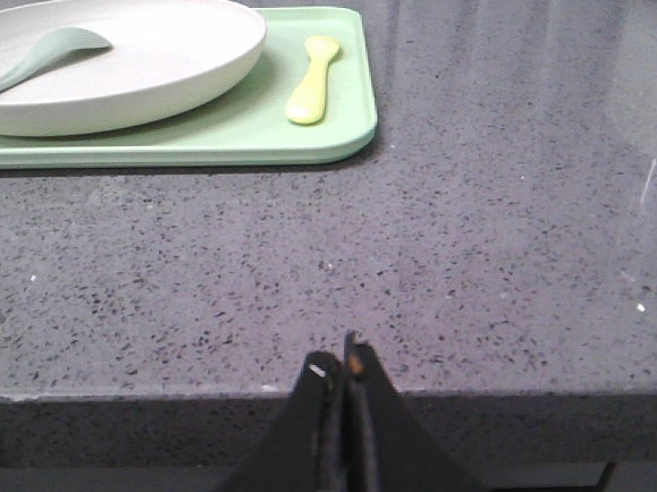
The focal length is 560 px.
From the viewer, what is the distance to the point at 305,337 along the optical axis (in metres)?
0.192

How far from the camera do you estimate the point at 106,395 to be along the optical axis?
17.5cm

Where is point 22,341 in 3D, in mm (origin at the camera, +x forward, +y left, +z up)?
(194, 105, -33)

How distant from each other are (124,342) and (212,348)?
0.101 feet

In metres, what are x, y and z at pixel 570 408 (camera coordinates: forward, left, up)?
(0.174, -0.075, -0.050)

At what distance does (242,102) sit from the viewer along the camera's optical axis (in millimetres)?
352

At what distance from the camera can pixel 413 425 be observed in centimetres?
8.3

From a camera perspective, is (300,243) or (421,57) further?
(421,57)

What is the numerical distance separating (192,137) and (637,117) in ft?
0.836

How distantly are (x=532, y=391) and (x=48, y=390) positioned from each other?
0.492 feet

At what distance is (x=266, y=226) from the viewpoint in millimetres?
246

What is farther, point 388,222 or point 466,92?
point 466,92

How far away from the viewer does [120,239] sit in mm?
240

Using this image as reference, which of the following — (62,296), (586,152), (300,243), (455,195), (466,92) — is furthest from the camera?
(466,92)

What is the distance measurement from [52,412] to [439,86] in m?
0.296

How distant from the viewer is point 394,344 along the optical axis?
0.188 metres

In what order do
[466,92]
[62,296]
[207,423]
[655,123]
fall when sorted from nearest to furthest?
[207,423]
[62,296]
[655,123]
[466,92]

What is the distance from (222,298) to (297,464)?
5.51 inches

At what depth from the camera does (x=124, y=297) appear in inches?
8.30

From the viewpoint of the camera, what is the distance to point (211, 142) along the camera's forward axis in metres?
0.309

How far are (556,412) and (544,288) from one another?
5.0 cm

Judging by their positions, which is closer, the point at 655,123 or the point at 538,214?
the point at 538,214

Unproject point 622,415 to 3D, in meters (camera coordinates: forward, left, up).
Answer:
(0.175, -0.091, -0.053)
